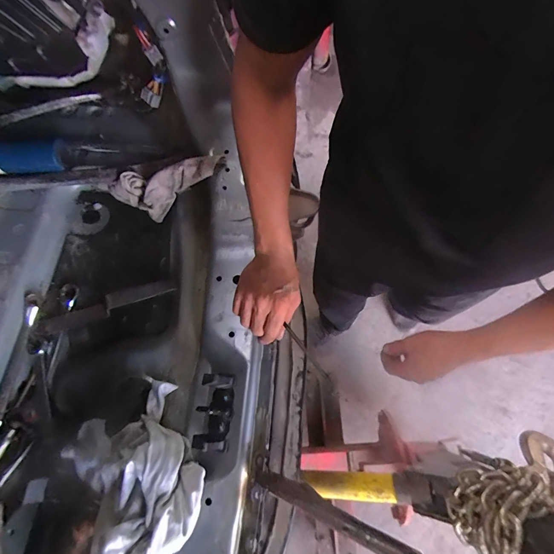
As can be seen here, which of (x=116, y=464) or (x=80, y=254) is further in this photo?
(x=80, y=254)

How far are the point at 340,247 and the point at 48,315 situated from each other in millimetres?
540

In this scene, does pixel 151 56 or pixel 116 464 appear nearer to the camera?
pixel 116 464

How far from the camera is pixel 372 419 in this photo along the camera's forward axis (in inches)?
46.01

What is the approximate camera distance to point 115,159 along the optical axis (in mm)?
663

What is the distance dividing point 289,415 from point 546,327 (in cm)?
37.6

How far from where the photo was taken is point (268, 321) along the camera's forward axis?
442 millimetres

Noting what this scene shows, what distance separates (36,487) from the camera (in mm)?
477

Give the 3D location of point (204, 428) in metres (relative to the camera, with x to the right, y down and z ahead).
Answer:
(-0.104, 0.218, 0.469)

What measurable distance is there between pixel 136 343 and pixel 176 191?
0.924 feet

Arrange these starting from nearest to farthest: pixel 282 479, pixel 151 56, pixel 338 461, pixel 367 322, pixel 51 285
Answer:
pixel 282 479, pixel 151 56, pixel 51 285, pixel 338 461, pixel 367 322

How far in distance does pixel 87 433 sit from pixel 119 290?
22.4cm

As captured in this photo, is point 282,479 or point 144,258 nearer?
point 282,479

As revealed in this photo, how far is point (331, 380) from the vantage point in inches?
47.66

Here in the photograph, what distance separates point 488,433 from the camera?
3.900 feet

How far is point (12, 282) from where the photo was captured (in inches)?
23.54

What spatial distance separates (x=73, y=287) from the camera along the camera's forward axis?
0.609 m

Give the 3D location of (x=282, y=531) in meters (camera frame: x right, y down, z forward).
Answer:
(0.009, 0.390, 0.500)

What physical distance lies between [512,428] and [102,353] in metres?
1.374

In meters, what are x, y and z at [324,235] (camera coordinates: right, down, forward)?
(0.087, -0.076, 0.593)

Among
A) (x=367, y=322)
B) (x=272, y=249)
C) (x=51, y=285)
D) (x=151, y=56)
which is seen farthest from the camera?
(x=367, y=322)

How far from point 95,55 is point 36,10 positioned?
4.85 inches

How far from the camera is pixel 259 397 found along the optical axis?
460mm
